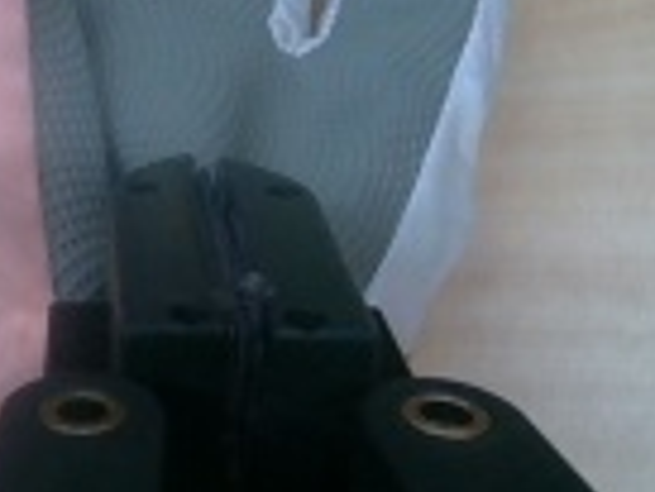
**Question:** Compared with the spot at pixel (212, 78), is the spot at pixel (83, 188) closer to the camera?
**Answer:** Yes

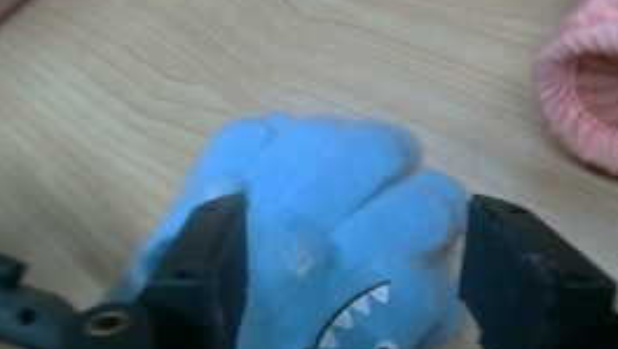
**Question:** Compared with the blue glove near (338, 240), is the spot at pixel (532, 308) closer to the camera?
**Answer:** Yes

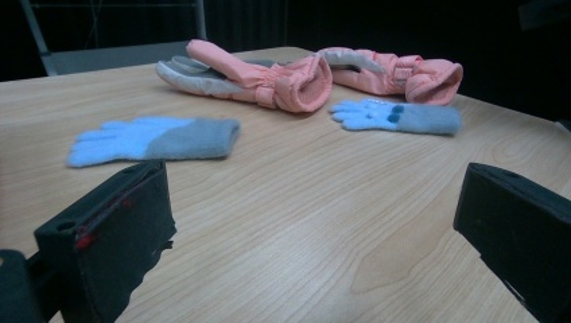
**Question:** Compared with the spot at pixel (449, 256), is the spot at pixel (446, 170) closer to the camera?
**Answer:** No

